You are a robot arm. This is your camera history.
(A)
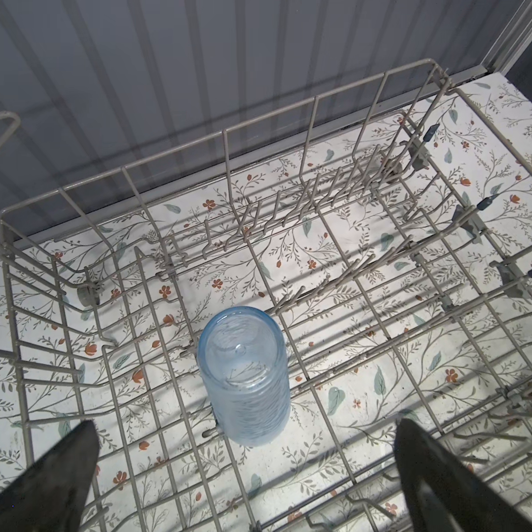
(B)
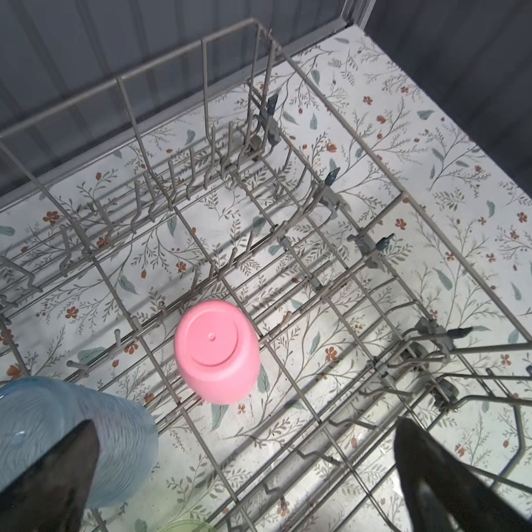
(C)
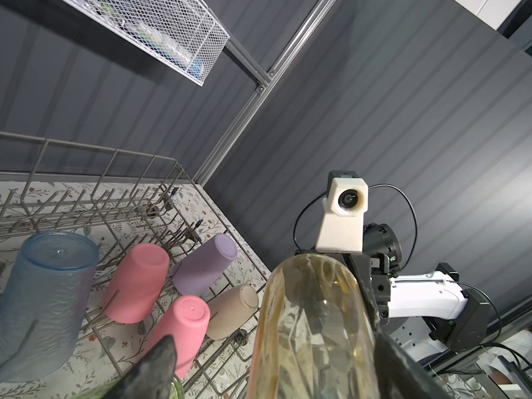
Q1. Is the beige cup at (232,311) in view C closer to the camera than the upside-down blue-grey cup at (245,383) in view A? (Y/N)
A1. N

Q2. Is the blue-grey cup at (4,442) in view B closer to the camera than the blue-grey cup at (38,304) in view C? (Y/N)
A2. Y

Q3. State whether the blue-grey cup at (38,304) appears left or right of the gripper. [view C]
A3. left

